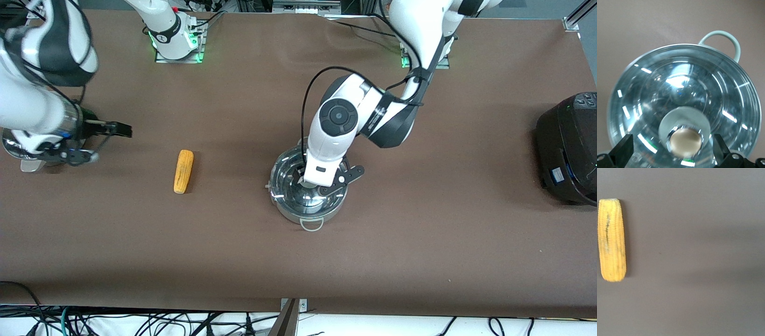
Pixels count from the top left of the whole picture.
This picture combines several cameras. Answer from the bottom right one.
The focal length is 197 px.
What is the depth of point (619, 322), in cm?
47.3
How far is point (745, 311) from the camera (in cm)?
46.5
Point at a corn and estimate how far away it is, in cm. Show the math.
Location: (611, 240)
Opposite edges: (608, 199), (614, 281)
Size in the image = √((614 - 608)² + (281 - 199)²) = 82 px
Actual size ≈ 15.2 cm
Depth = focal length × actual size / size in the image = 197 × 15.2 / 82 = 36.5 cm
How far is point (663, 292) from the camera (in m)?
0.443
